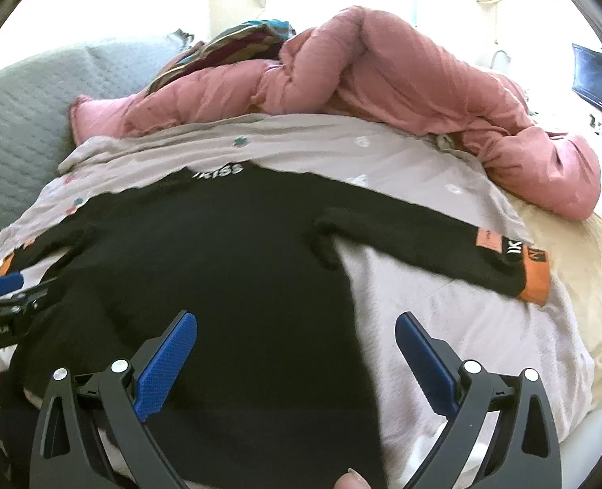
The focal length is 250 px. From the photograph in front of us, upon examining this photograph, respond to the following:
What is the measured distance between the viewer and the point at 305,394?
0.152 m

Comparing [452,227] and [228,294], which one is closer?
[228,294]

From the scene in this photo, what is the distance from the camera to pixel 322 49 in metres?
0.462

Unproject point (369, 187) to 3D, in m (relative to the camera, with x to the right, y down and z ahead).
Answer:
(0.115, -0.096, 0.394)

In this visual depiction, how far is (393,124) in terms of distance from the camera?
1.868ft

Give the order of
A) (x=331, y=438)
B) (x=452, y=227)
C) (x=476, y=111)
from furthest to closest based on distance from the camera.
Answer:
(x=476, y=111)
(x=452, y=227)
(x=331, y=438)

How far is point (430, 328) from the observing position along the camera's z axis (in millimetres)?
194

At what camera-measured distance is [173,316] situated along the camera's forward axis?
188 mm

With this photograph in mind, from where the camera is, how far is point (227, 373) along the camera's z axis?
16.2cm

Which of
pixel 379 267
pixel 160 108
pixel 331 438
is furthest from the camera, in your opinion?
pixel 160 108

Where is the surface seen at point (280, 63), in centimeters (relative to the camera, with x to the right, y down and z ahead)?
(-5.7, -54.6, 59.3)

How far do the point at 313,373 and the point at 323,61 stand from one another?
2.121ft

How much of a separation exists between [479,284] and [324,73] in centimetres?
58.3

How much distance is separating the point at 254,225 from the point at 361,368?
0.216 meters

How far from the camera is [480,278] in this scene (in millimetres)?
230

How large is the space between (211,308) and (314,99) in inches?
23.05

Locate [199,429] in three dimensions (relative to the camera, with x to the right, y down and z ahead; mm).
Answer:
(-71, 131, 127)

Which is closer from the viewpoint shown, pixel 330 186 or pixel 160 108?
pixel 330 186

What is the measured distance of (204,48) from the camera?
562 millimetres

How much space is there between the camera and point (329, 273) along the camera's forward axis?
0.812 feet

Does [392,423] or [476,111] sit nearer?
[392,423]

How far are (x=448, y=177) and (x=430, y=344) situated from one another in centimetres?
45.9

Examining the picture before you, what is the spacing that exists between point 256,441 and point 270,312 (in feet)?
0.361
